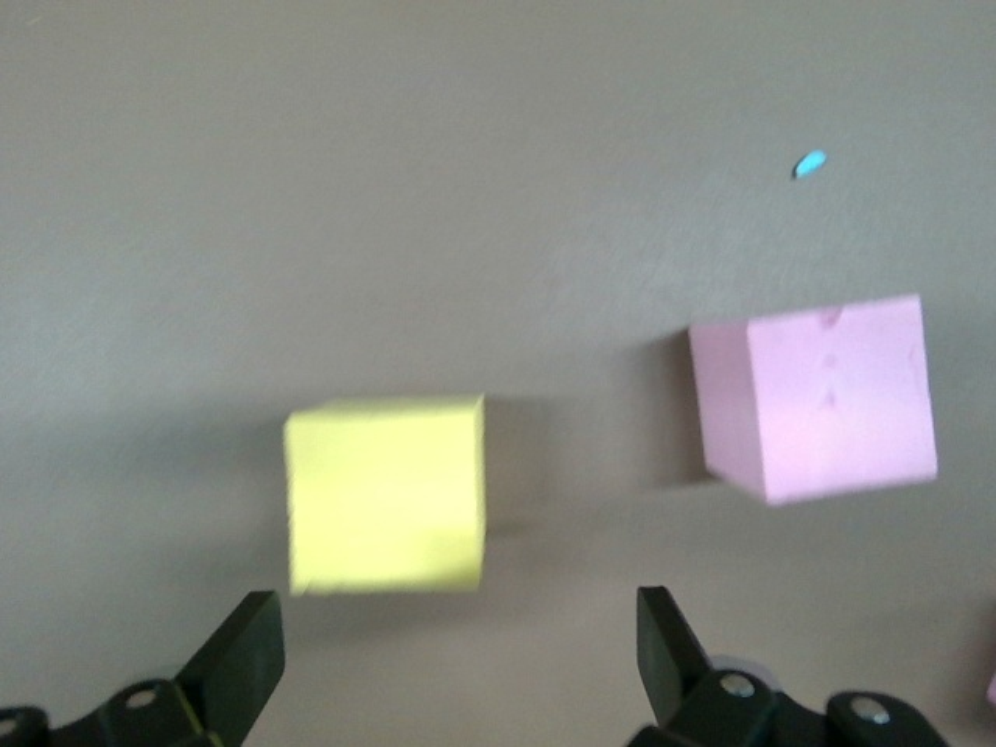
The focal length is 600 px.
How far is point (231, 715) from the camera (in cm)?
12.0
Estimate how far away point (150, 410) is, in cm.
25.7
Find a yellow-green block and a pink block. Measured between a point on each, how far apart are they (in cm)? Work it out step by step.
Yellow-green block: pixel (385, 473), depth ≈ 19.9 cm
Pink block: pixel (814, 397), depth ≈ 20.1 cm
Offset in the image plane ≈ 14.5 cm
Depth offset = 20.1 − 19.9 = 0.2 cm
Total distance = √(offset in the image plane² + depth offset²) = √(14.5² + 0.2²) = 14.5 cm
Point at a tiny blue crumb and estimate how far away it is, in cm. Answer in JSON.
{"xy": [814, 159], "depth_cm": 25.4}
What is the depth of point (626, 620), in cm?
26.3
